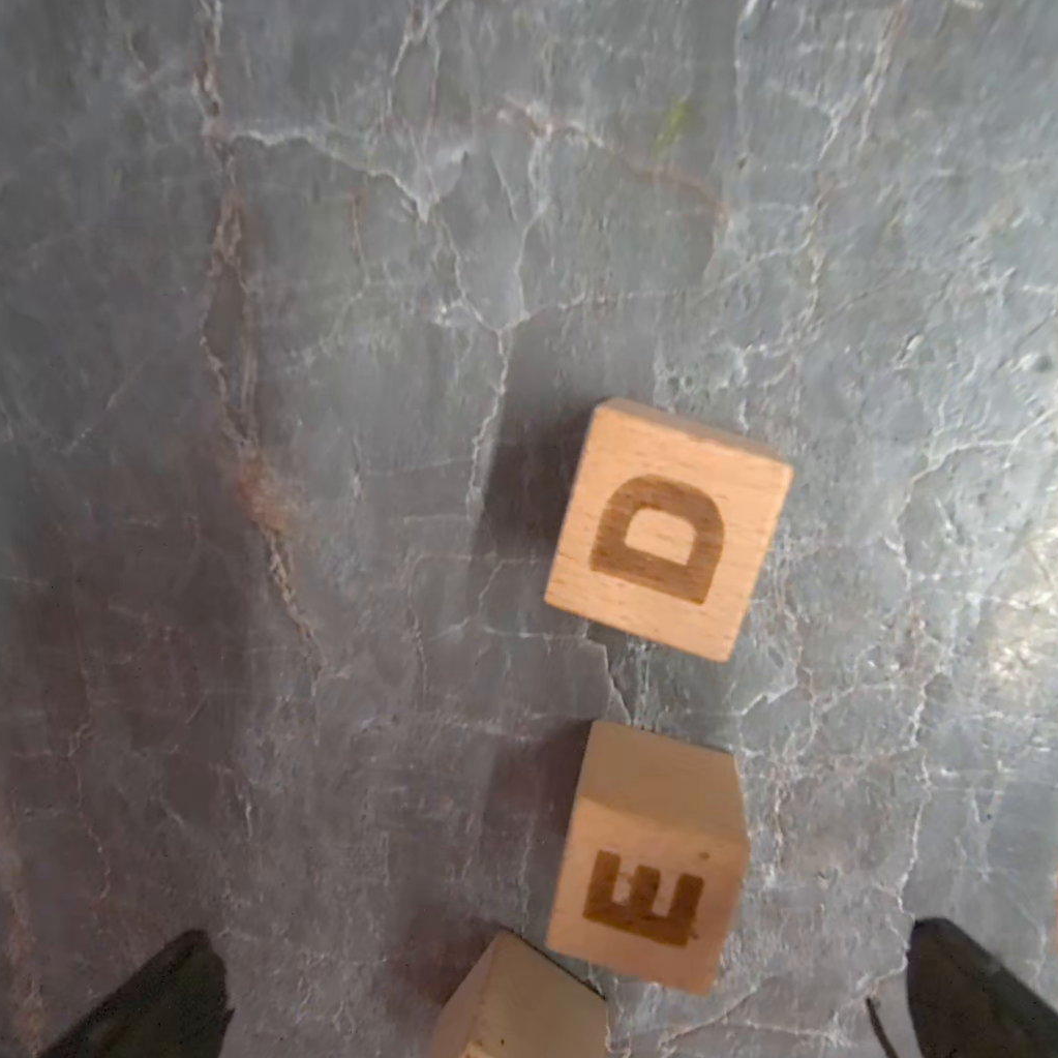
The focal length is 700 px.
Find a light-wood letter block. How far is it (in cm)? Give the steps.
Pixel: (679, 489)
Endpoints: (630, 632), (700, 424)
Apparent size = sqrt((700 - 630)^2 + (632 - 424)^2) = 219 px
Actual size ≈ 3.1 cm
Distance = focal length * actual size / apparent size = 700 * 3.1 / 219 = 9.9 cm
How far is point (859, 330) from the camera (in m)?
0.119
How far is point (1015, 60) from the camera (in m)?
0.106
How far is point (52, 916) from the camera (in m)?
0.181
